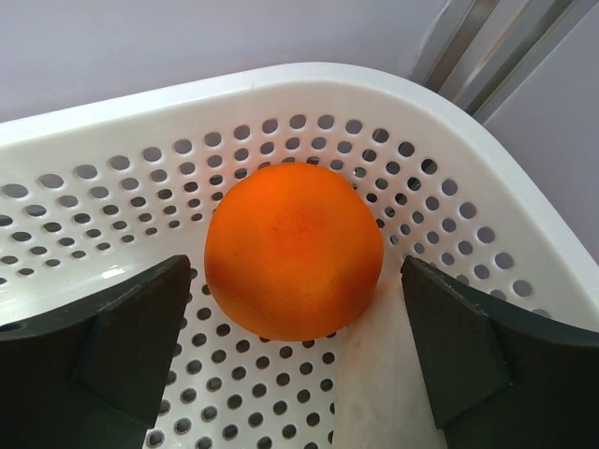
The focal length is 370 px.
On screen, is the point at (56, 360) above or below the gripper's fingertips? below
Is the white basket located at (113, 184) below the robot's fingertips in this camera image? no
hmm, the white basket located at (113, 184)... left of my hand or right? left
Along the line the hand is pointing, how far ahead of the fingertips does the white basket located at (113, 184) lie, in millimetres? 19
